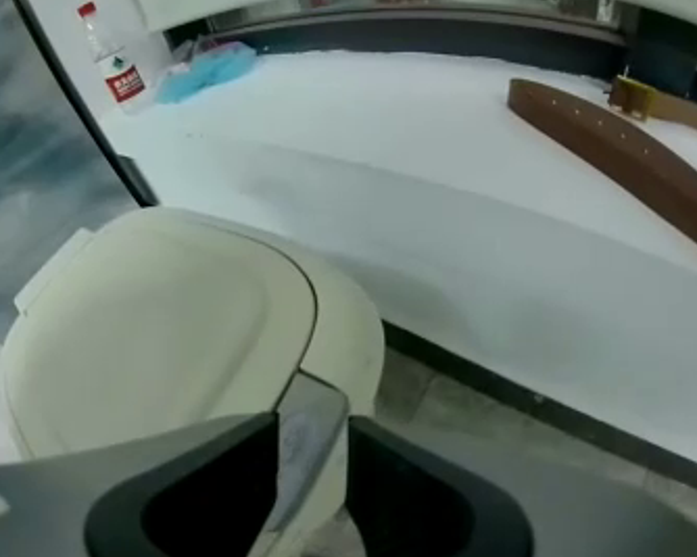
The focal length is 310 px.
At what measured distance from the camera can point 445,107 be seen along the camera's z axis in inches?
11.18

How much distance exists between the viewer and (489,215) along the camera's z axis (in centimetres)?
21.2

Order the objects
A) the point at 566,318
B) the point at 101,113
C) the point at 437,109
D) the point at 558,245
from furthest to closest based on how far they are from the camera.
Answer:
the point at 101,113
the point at 437,109
the point at 566,318
the point at 558,245

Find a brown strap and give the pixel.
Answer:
[664, 163]

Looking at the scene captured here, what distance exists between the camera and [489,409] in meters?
0.474

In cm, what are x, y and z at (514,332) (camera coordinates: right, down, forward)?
(16.4, 5.4, 29.7)

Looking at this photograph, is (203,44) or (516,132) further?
(203,44)

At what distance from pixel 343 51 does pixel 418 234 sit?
398 mm

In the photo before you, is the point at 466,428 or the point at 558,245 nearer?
the point at 558,245

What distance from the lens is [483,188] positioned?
8.13 inches

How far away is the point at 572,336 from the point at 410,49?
0.433 meters

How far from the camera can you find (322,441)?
0.410 feet

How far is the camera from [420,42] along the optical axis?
39.1cm

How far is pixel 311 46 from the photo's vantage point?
1.582 feet

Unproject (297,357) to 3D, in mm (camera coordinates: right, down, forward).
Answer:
(-23, 37, 143)

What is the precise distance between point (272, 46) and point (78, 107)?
1.440 ft

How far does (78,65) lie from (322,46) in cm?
50.6

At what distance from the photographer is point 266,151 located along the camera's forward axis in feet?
0.976
